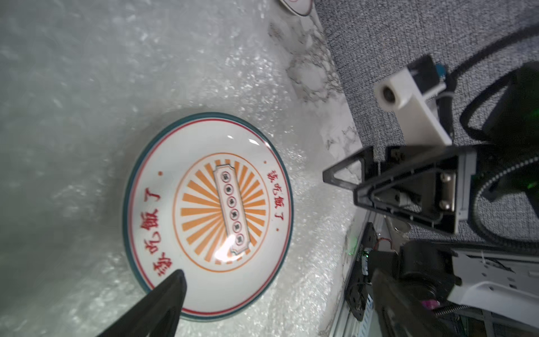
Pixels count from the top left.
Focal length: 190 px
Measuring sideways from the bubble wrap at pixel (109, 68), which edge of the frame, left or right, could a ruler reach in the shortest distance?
left
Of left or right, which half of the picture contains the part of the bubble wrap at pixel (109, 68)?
left
